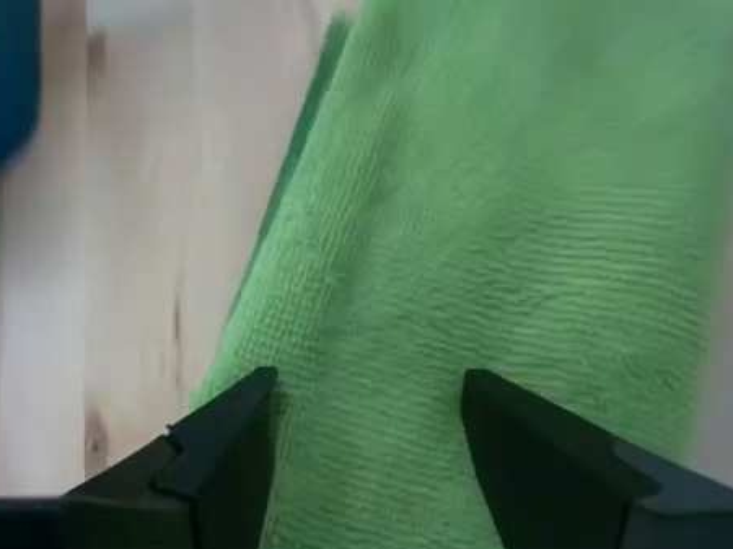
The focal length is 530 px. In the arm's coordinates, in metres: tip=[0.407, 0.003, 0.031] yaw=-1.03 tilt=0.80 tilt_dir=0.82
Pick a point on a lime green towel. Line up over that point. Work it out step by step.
Lime green towel: pixel (491, 235)
Where the gripper would land: (375, 393)
Gap right in the image ≈ 0.029 m
Gap up in the image ≈ 0.034 m
Image right, in the arm's axes = (cos(yaw), sin(yaw)) = (cos(-1.03), sin(-1.03)) = (0.515, -0.857)
Image up, in the arm's axes = (-sin(yaw), cos(yaw)) = (0.857, 0.515)
Move = gap right · image right + gap up · image up = 0.029 · (0.515, -0.857) + 0.034 · (0.857, 0.515) = (0.044, -0.007) m
Target = tip + move = (0.407, 0.003) + (0.044, -0.007) = (0.451, -0.004) m
Length of the move = √(0.044² + (-0.007)²) = 0.045 m
Lined up to begin with (within 0.02 m)? 0.045 ≥ 0.02, so no
